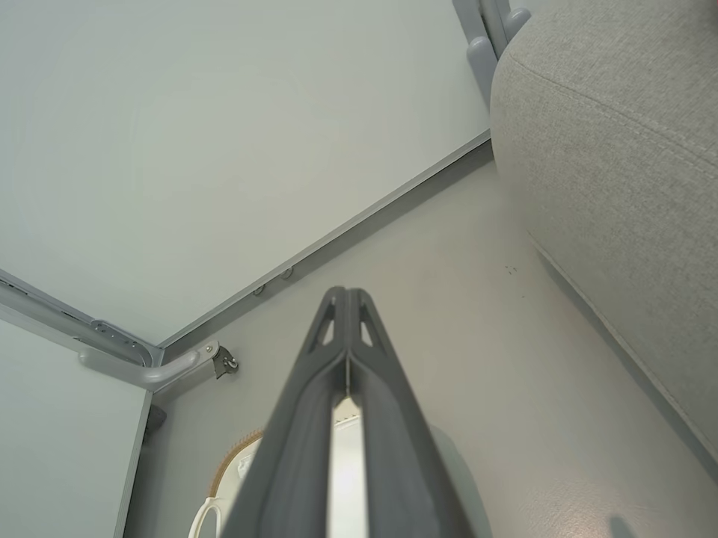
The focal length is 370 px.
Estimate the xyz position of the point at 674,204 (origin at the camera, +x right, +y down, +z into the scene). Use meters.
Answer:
(0.171, -0.035, 0.205)

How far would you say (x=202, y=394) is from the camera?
828 millimetres

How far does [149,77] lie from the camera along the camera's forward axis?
0.52 meters

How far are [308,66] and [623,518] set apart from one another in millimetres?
684

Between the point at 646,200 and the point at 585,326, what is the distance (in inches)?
12.40

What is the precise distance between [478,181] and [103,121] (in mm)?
670

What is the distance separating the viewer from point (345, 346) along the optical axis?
0.08 meters

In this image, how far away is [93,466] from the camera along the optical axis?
630 millimetres

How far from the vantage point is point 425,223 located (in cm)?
75.3

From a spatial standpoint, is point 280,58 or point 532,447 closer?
point 532,447

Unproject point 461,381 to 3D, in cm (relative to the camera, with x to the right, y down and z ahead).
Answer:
(14.6, 16.0, 53.2)

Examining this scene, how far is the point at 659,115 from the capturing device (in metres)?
0.21

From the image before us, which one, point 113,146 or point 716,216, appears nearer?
point 716,216

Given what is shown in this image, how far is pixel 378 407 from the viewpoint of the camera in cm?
6.9

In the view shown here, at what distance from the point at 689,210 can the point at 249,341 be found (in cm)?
80.5

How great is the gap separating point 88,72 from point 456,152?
24.46 inches

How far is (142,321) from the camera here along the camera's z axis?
33.23 inches

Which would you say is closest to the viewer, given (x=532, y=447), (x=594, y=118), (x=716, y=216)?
(x=716, y=216)

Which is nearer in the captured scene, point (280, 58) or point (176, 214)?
point (280, 58)

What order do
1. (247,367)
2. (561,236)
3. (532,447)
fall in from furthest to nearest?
(247,367) > (532,447) > (561,236)

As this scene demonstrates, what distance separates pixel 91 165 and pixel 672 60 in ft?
2.42

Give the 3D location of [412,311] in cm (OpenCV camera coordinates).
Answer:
(9.3, 7.4, 64.5)

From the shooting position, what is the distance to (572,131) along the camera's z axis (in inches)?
10.71
